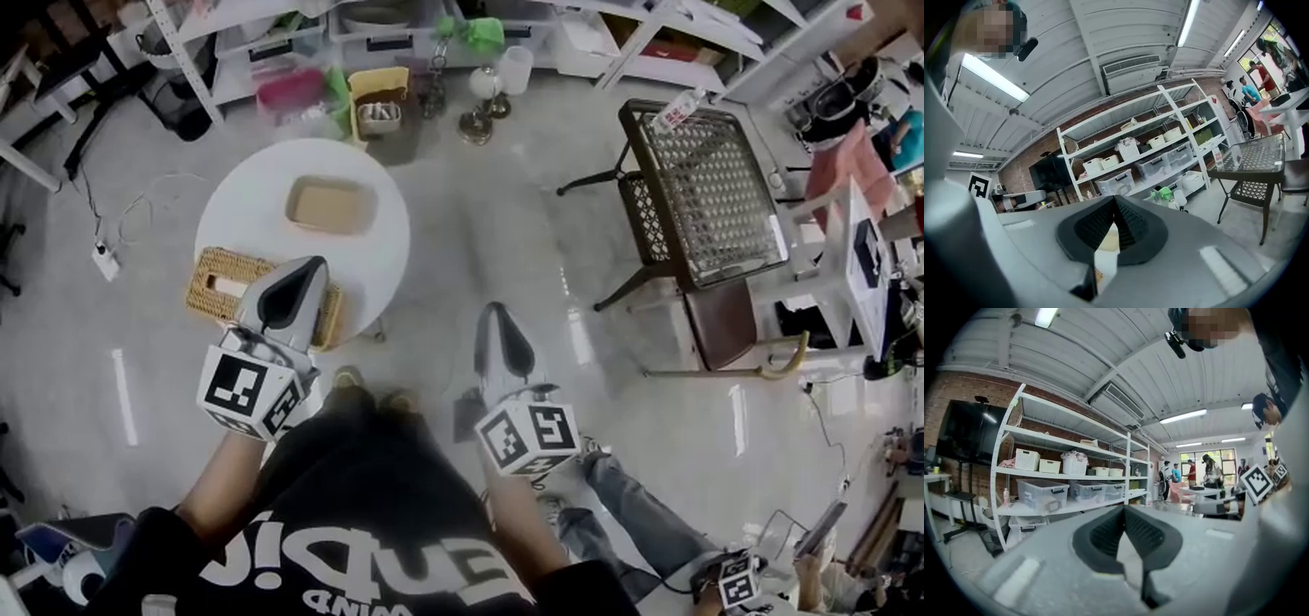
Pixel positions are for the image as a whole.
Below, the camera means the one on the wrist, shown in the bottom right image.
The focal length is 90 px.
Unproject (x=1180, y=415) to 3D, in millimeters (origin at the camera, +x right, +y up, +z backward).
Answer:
(1436, 1111, -1869)

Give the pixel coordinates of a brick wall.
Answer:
[966,390]

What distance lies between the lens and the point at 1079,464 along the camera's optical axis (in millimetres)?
1116

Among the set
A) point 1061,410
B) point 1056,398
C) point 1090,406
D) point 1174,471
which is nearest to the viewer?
point 1061,410

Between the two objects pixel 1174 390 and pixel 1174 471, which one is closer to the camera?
pixel 1174 390

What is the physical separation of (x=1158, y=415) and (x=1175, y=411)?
51.3 cm

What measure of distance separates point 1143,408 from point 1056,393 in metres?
2.16

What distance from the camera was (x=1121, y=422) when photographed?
2.55m

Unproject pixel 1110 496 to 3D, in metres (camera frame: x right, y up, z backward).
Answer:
(-0.180, -0.598, -1.490)

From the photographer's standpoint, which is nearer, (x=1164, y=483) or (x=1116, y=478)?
(x=1116, y=478)

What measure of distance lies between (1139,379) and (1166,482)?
3291mm

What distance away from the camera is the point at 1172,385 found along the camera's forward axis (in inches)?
57.25

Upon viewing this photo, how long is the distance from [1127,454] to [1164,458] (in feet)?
15.41

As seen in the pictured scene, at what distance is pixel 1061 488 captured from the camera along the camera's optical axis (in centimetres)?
89.8

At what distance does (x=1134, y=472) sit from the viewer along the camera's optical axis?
2877 millimetres

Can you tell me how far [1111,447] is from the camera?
91.89 inches

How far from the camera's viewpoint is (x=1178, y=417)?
75.54 inches

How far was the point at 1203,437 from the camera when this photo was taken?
10.138 ft
